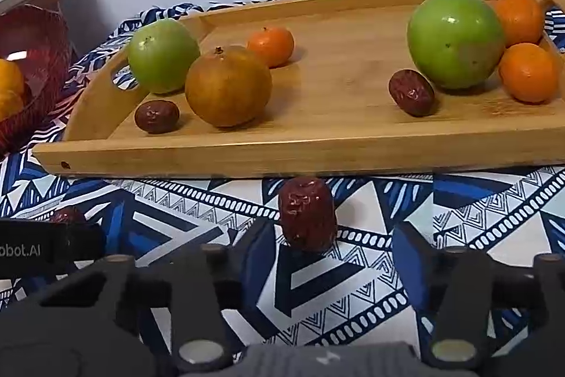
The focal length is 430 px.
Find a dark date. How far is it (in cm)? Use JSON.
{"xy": [413, 94], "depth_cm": 23.0}
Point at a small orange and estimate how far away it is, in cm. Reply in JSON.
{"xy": [526, 68], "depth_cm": 21.7}
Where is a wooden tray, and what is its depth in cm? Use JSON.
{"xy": [358, 31], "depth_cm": 36.4}
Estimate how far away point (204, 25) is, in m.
0.44
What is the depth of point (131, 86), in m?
0.34
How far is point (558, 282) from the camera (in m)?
0.07
